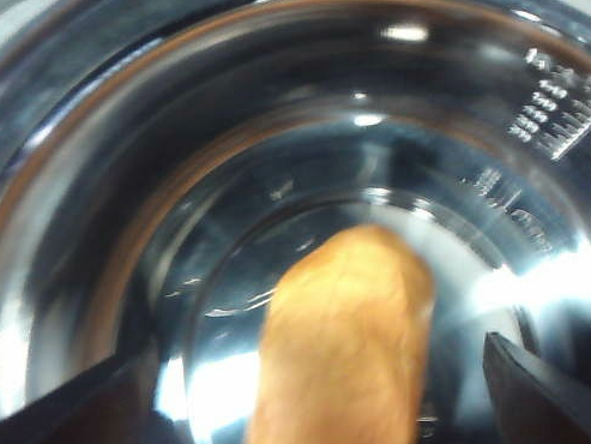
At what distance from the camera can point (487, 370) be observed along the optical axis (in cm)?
12.2

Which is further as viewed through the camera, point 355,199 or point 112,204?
point 355,199

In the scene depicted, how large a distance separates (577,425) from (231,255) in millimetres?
149

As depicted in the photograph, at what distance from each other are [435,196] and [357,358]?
8.5cm

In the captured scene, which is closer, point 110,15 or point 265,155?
point 110,15

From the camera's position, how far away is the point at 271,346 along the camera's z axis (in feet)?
0.482

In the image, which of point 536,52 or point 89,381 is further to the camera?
point 536,52

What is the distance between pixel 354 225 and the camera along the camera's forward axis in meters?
0.212

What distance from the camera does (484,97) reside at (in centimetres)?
16.1

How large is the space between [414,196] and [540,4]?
0.090 meters

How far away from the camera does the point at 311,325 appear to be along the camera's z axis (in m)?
0.143

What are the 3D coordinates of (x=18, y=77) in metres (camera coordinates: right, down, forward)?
(-0.069, -0.036, 0.139)

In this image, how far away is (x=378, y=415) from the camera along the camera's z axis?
13.7cm

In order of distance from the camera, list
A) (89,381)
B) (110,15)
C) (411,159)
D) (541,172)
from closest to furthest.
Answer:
(89,381) → (110,15) → (541,172) → (411,159)

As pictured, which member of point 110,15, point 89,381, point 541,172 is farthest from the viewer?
point 541,172

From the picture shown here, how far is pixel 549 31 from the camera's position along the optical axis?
13.2cm

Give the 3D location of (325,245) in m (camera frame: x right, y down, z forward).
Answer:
(0.009, 0.007, 0.159)

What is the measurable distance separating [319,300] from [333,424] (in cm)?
3.1

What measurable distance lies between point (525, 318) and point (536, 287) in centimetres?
1.4

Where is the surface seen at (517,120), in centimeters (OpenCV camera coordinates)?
(6.7, -3.1, 16.1)

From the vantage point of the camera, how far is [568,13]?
0.125m

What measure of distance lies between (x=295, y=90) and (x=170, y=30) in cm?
4.7

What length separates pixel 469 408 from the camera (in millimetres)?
194
